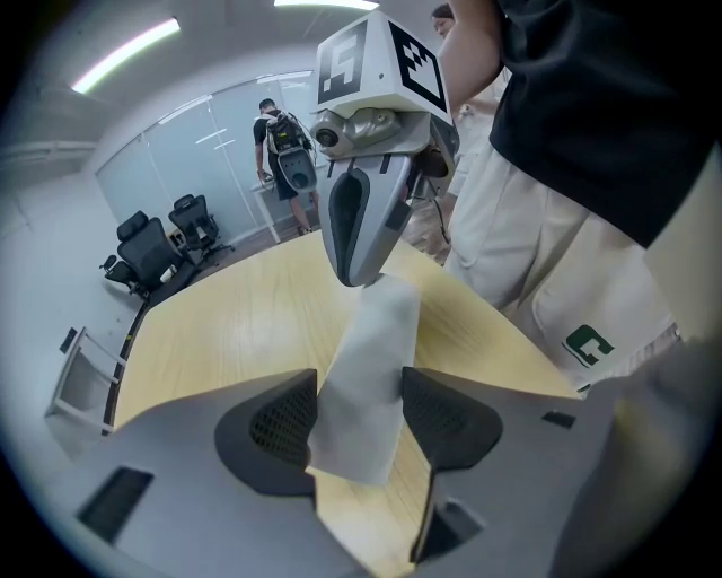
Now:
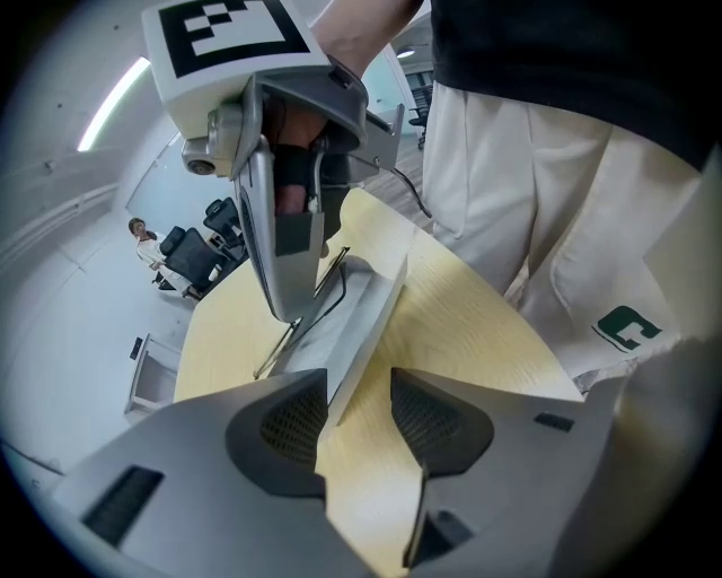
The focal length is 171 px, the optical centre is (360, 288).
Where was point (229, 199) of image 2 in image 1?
[202, 197]
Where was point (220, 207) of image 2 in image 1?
[191, 203]
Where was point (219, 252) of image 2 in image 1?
[178, 252]
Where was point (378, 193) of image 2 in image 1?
hidden
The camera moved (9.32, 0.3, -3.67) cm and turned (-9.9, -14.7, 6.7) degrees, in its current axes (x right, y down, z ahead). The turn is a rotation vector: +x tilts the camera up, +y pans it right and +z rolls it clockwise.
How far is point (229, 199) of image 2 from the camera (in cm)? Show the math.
Match in image 1: (202, 197)
Lens distortion: too large to triangulate
Depth: about 206.9 cm
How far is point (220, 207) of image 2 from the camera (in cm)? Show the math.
Match in image 1: (191, 203)
Lens distortion: too large to triangulate
Depth: about 200.0 cm
